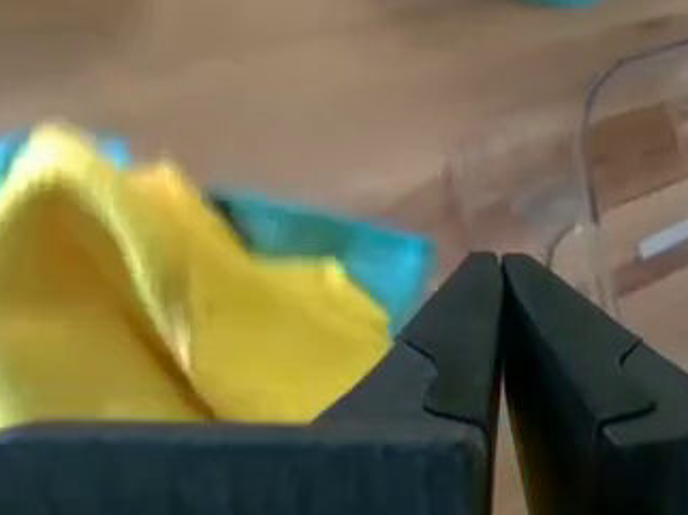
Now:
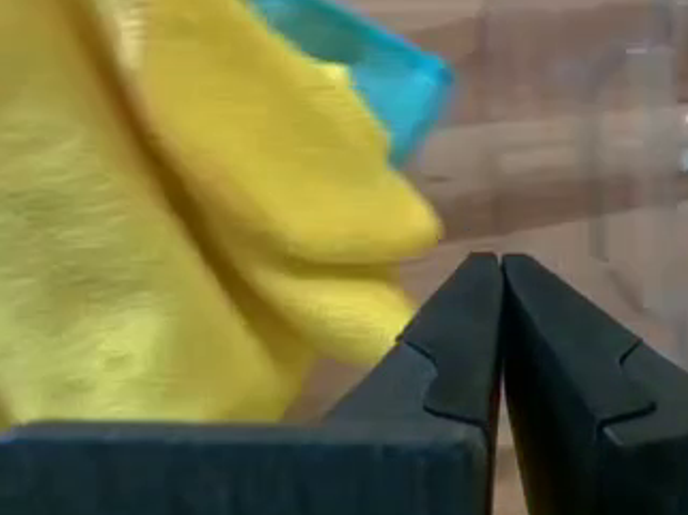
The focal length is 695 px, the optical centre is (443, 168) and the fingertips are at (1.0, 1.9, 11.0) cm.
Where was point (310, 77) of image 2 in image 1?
[316, 294]
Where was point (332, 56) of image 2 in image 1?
[322, 250]
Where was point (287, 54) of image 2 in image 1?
[290, 276]
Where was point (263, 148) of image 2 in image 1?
[291, 375]
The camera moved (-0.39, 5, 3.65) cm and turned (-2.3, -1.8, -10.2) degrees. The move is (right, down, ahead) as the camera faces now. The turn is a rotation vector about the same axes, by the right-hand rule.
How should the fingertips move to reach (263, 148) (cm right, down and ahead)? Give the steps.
Same point in image 1: (291, 375)
Lens distortion: small
With the camera's turn undone = (291, 375) rotated by (2.3, 1.8, 10.2) degrees = (284, 316)
Disparity in y = 316 - 148 = 168 px
Pixels from centre = 316 - 168 = 148 px
Depth = (focal length · move down - pixels from centre · move ahead) / disparity = (695 · 5 - 148 · 3.65) / 168 = (3475 - 540.2) / 168 = 2934.8 / 168 = 17.5 cm
Right of the camera = (x - centre x) · depth / focal length = (263 - 443) · 17.5 / 695 = -4.5 cm
Down from the camera = (y - centre y) · depth / focal length = (148 - 168) · 17.5 / 695 = -0.5 cm
From the fingertips = (right, down, depth) - fingertips = (-4.5, -0.5, 17.5) - (1.0, 1.9, 11.0) = (-5.5, -2.4, 6.5) cm
Would closing now pinch that exact spot? no
